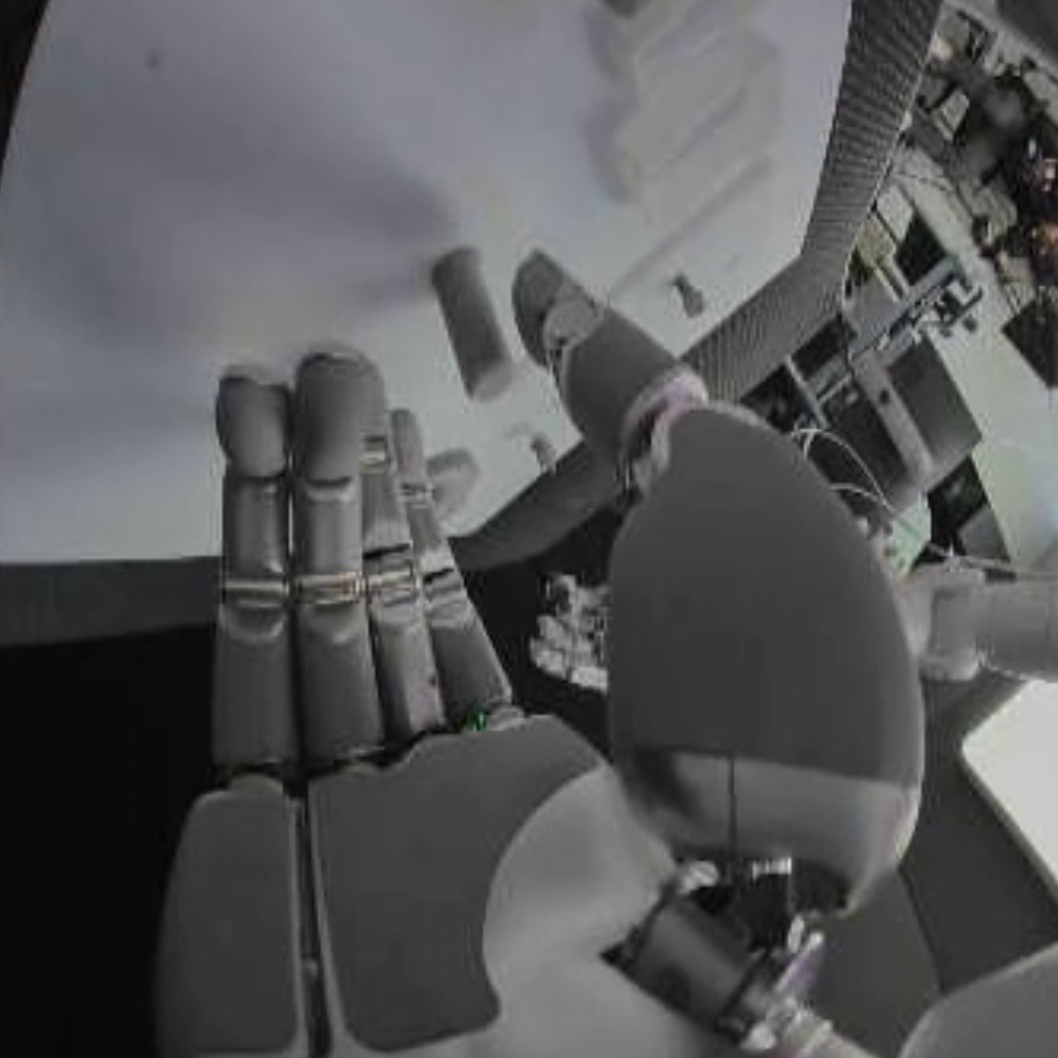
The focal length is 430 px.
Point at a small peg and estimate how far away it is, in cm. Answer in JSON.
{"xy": [474, 322], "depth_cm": 11.9}
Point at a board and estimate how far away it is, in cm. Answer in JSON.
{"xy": [255, 96], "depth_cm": 6.7}
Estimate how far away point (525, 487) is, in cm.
40.9
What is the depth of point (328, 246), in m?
0.110
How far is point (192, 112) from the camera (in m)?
0.060
